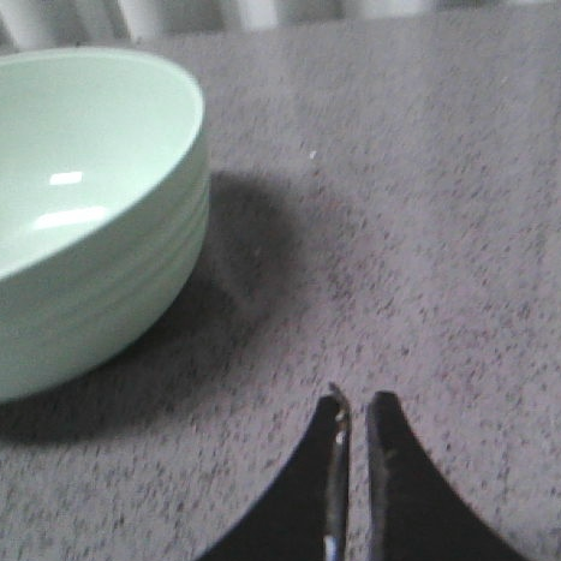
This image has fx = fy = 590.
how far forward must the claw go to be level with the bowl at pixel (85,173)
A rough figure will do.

0.23 metres.

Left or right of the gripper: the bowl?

That's left.

